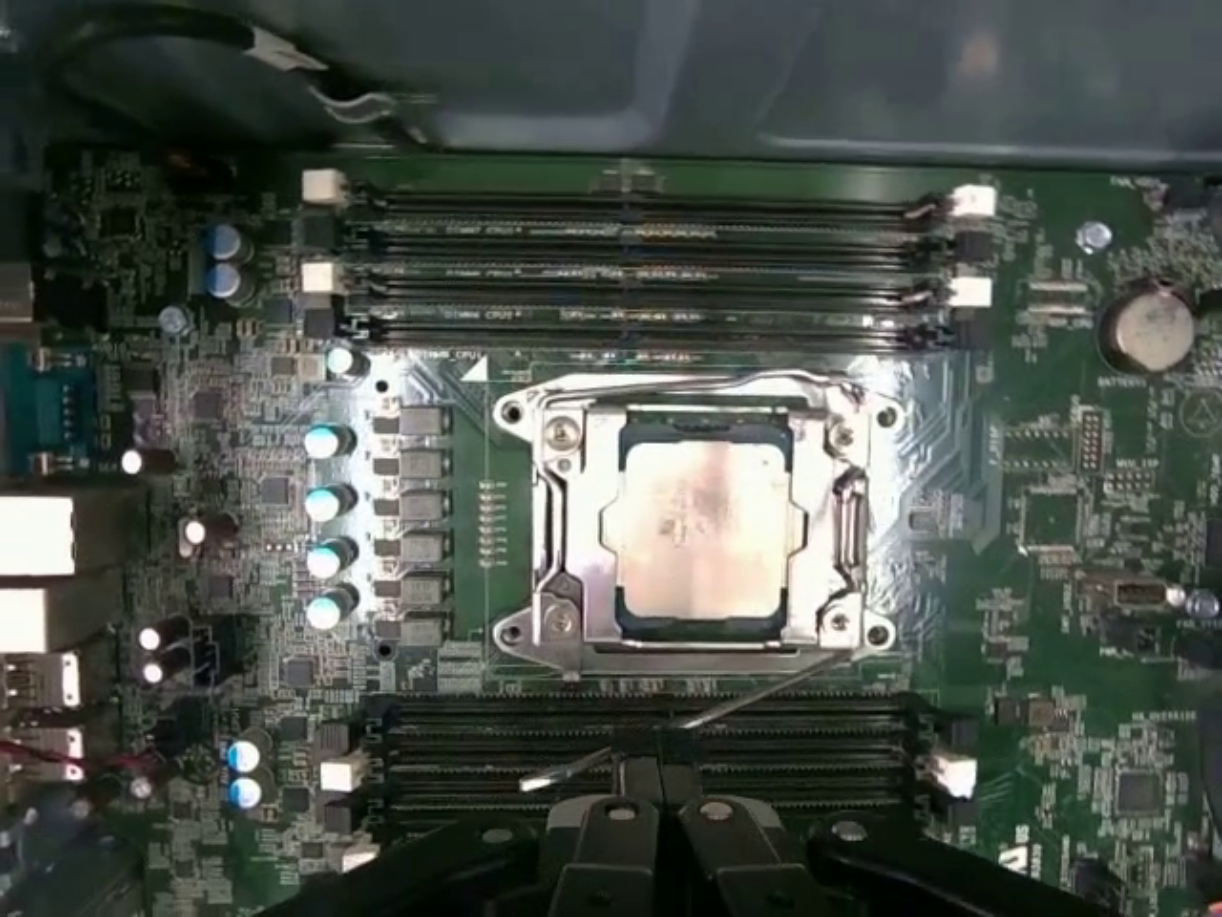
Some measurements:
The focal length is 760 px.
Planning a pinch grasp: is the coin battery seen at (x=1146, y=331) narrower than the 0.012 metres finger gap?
Nope.

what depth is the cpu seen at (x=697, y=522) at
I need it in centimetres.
It's about 18.5 centimetres away.

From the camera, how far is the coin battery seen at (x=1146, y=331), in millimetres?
Approximately 188 millimetres.

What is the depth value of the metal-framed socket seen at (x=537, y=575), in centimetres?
Close to 18.8 centimetres.

